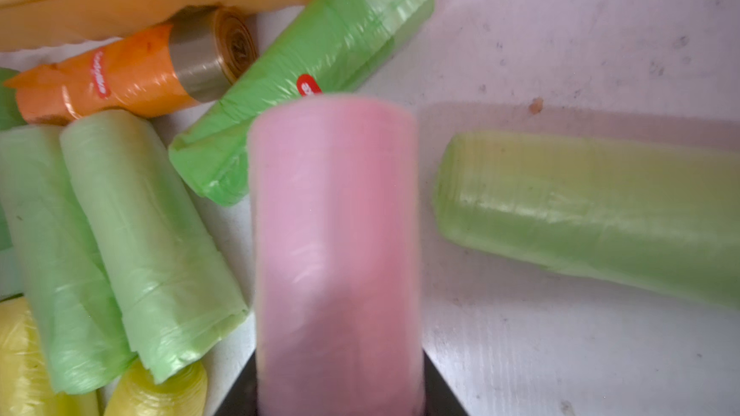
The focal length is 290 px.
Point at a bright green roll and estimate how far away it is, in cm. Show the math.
Location: (176, 289)
Edge pixels: (79, 119), (204, 353)
Size in the image = sqrt((204 - 79)^2 + (353 - 119)^2) = 265 px
True size ≈ 13.6 cm
Depth = focal length * true size / size in the image = 290 * 13.6 / 265 = 14.9 cm
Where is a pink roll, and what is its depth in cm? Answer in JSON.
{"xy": [331, 148], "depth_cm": 7.1}
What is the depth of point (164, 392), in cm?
14.9
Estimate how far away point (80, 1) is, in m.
0.145
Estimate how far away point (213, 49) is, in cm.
14.8
